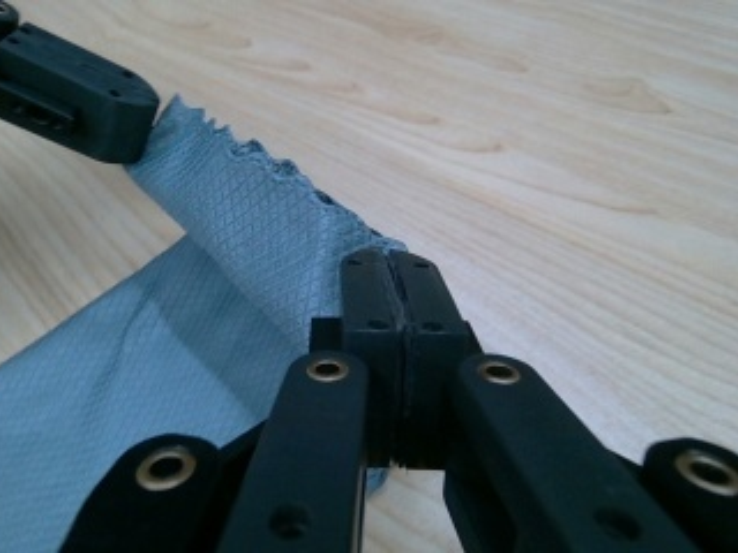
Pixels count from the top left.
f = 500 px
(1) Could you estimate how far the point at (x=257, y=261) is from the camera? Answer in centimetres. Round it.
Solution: 12 centimetres
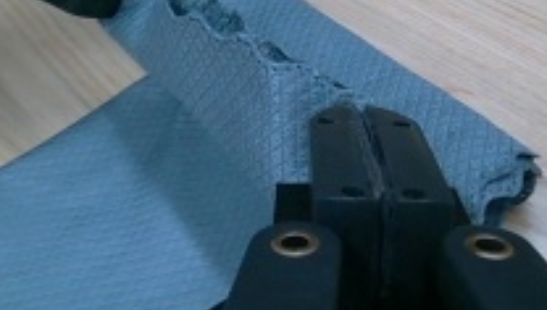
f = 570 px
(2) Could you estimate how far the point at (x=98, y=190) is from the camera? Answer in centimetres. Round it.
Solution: 18 centimetres
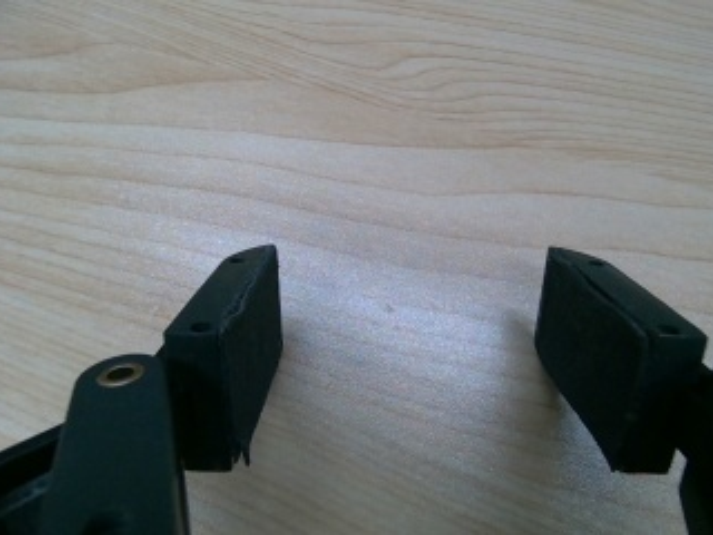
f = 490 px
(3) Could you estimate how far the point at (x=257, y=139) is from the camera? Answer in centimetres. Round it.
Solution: 14 centimetres
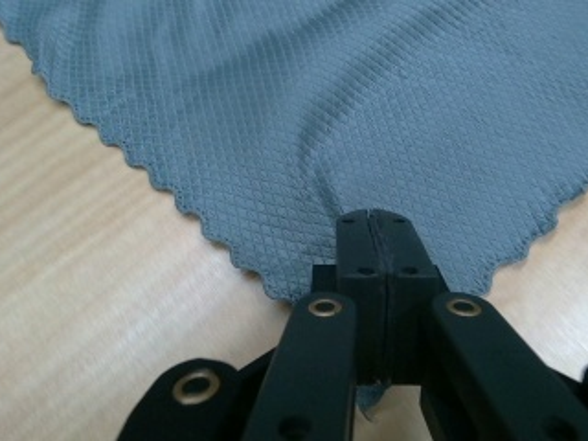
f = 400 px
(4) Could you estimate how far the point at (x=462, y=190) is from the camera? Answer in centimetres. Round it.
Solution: 12 centimetres
